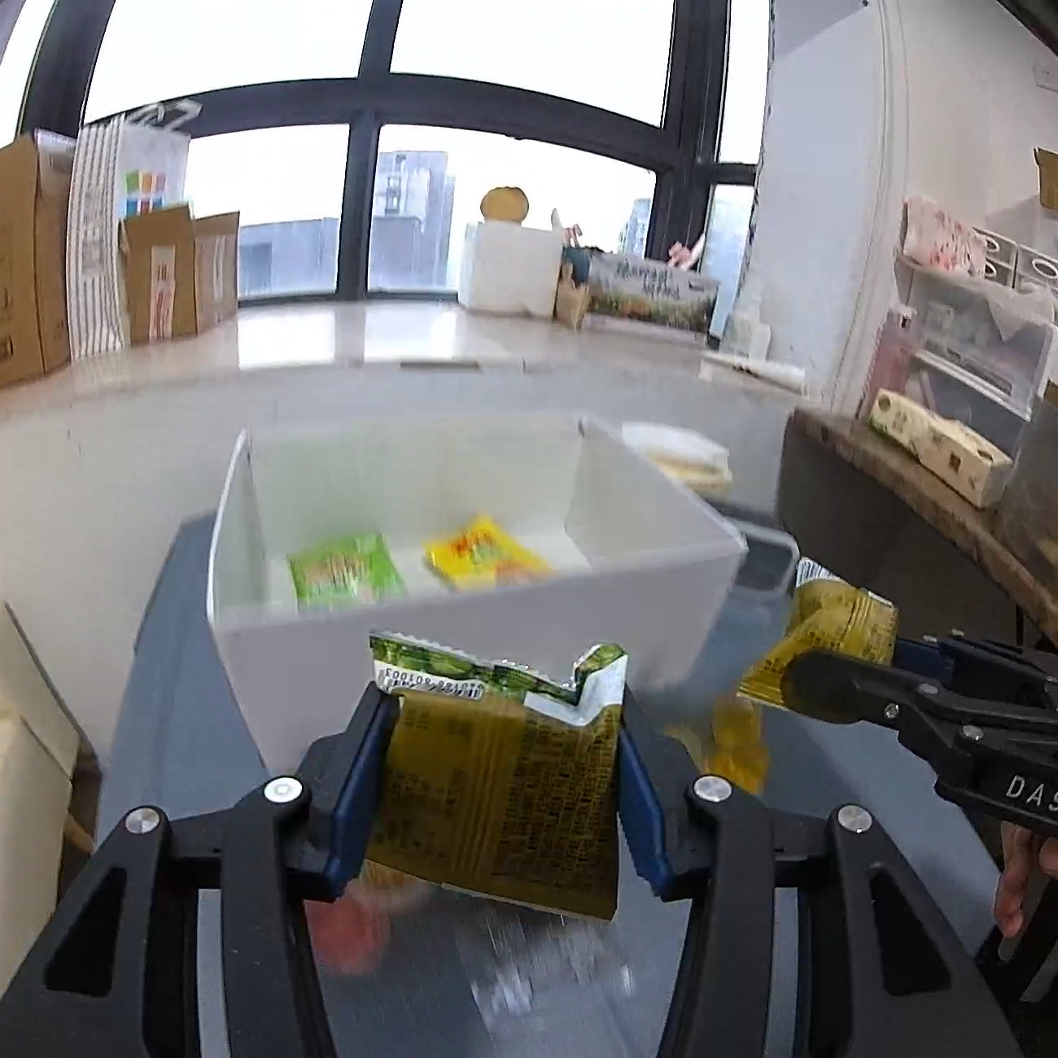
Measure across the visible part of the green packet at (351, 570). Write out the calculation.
Real size ~ 7.3 cm
Edge pixels: (294, 585), (392, 561)
Size in the image = sqrt((392 - 294)**2 + (585 - 561)**2) = 101 px
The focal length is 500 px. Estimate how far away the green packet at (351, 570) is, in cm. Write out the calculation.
Depth = focal length * real size / size in the image = 500 * 7.3 / 101 = 36.1 cm
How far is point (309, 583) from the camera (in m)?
0.330
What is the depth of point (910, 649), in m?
0.142
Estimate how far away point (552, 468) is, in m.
0.435
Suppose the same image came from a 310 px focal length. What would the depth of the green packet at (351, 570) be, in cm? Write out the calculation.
Depth = focal length * real size / size in the image = 310 * 7.3 / 101 = 22.4 cm
